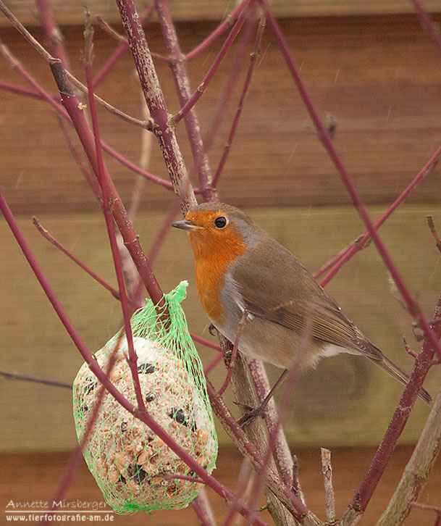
[request] What's the biggest dimension of the green mesh net? In cm, please. Round it.
[reply] 10 centimeters.
[request] Quick one: is the green mesh net under 3 centimeters wide? Reply YES or NO.
[reply] NO.
